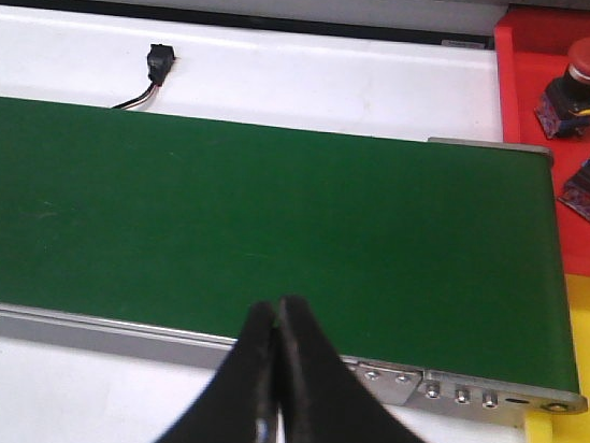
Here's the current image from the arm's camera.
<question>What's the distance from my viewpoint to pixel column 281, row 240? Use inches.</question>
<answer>12.3 inches from the camera.</answer>
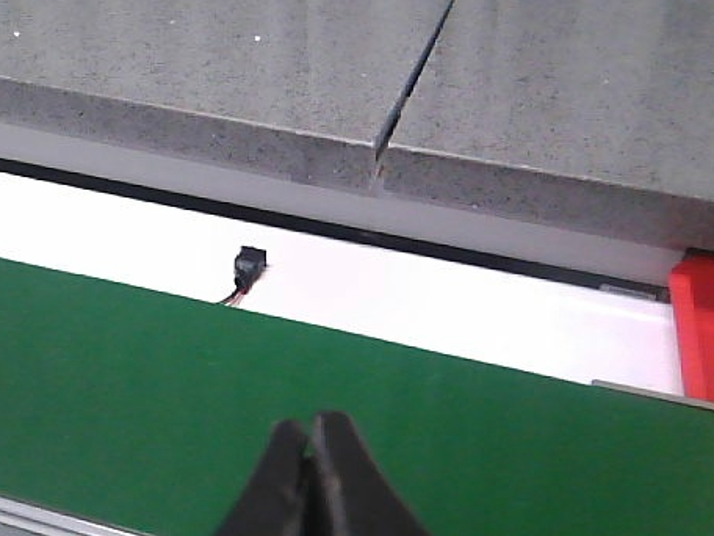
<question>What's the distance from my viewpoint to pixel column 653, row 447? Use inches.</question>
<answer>15.1 inches from the camera.</answer>
